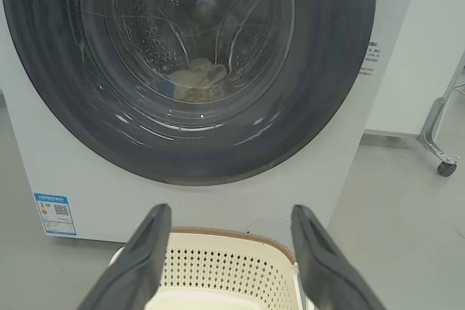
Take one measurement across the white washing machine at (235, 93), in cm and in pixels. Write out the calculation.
Physical size: about 57.0 cm
Endpoints: (4, 93), (375, 93)
Apparent size = 375 - 4 = 371 px
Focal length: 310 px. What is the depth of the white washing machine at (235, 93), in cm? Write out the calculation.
Depth = focal length * physical size / apparent size = 310 * 57.0 / 371 = 47.6 cm
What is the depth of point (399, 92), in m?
1.140
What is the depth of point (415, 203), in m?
0.943
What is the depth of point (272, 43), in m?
0.428
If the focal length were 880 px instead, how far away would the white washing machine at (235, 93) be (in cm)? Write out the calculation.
Depth = focal length * physical size / apparent size = 880 * 57.0 / 371 = 135.2 cm
